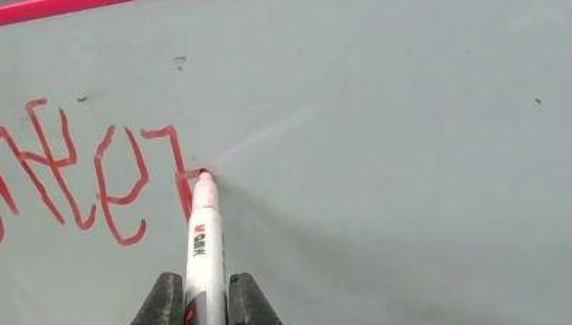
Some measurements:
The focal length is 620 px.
Say how far the white red-tipped marker at pixel (x=204, y=242) is from the spot at (x=552, y=4). Give it in millimetres. Tell me briefly.
Answer: Somewhere around 107 mm.
Okay, the spot at (x=372, y=33) versus the spot at (x=50, y=233): which one's closer to the camera? Answer in a sentence.
Answer: The spot at (x=372, y=33) is nearer the lens.
In this image, is the white red-tipped marker at pixel (x=204, y=242) over 100 mm away from the camera? Yes or no?
Answer: Yes.
Which is further into the scene, the spot at (x=552, y=4) or the spot at (x=96, y=250)? Answer in a sentence.
Answer: That's the spot at (x=96, y=250).
How far are the spot at (x=96, y=250) and the spot at (x=50, y=233) from each other in millimetres? Answer in a sentence.
Answer: My estimate is 21 mm.
how much farther is the spot at (x=110, y=166) compared to the spot at (x=437, y=24)
Give it in millimetres. Tell me briefly.
Answer: Around 40 mm deeper.
How far is the spot at (x=110, y=166) located from the spot at (x=437, y=24) in millimetres? Tell me briefly.
Answer: Approximately 116 mm.
